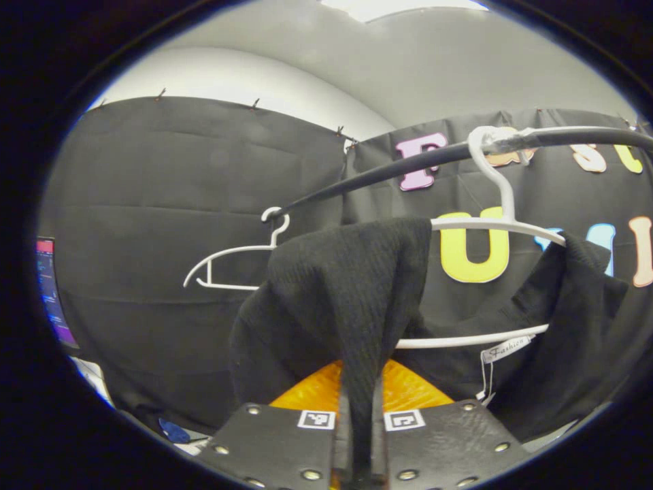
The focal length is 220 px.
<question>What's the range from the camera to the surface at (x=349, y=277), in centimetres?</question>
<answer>10.5cm</answer>
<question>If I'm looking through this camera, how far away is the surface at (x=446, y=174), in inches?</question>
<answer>32.6in</answer>
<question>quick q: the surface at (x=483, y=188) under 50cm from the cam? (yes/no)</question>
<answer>No</answer>
